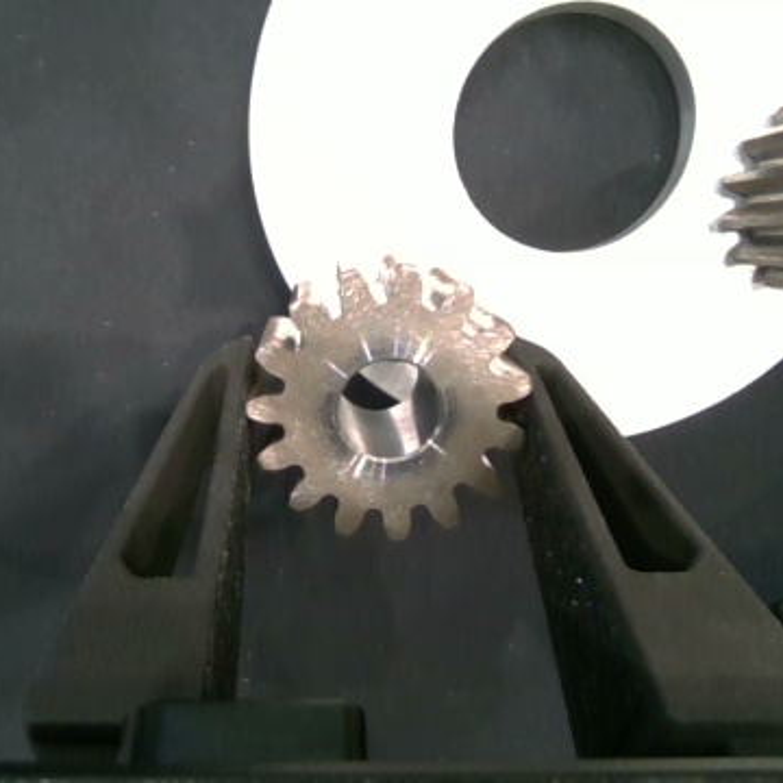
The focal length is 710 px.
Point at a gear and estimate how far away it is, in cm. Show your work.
Location: (388, 414)
Opposite edges: (371, 509), (410, 267)
Size in the image = sqrt((410 - 371)^2 + (509 - 267)^2) = 245 px
Physical size ≈ 3.7 cm
Distance = focal length * physical size / size in the image = 710 * 3.7 / 245 = 10.7 cm
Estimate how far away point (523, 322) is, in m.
0.156
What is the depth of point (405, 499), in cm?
10.7
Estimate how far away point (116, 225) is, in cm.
16.3
